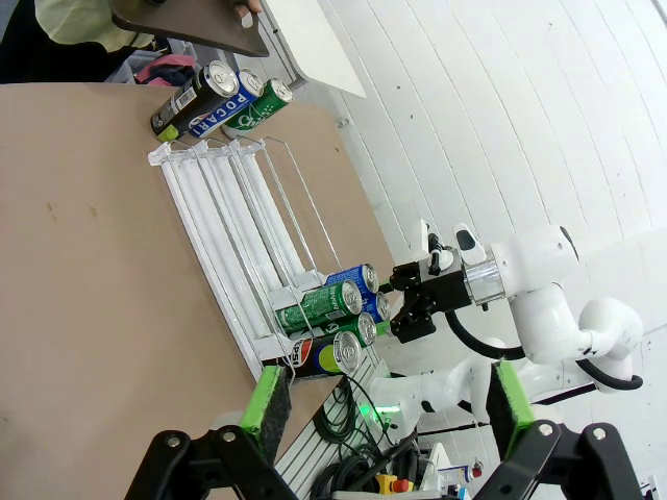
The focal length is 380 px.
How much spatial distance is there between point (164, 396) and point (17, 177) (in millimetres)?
296

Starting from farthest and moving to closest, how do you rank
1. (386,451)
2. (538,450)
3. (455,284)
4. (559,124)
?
(559,124), (386,451), (455,284), (538,450)

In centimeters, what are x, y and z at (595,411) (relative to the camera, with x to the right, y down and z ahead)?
(158.4, 94.9, 173.5)

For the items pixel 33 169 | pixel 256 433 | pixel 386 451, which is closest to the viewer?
pixel 256 433

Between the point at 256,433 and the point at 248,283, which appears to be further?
the point at 248,283

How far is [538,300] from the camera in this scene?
0.51 m

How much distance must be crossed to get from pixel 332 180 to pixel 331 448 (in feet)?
2.15

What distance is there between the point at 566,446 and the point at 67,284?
41.9 cm

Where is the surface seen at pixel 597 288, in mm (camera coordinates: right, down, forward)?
(1385, 177, 1625)

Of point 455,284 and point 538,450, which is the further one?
point 455,284

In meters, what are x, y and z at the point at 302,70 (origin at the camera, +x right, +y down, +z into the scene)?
(-0.089, -0.561, 1.059)

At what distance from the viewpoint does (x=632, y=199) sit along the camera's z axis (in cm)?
145.9

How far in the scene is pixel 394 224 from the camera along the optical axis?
6.681 feet

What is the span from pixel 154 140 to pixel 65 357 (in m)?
0.33

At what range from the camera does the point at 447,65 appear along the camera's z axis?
1673mm

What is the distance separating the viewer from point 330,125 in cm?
103.9

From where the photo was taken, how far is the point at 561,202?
5.339 feet

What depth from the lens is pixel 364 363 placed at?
1.06 metres

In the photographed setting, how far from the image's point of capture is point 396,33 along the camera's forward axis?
5.644 feet

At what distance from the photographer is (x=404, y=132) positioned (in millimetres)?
1872

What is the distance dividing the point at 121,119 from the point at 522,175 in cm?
175.8

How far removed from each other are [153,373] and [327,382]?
34.5cm
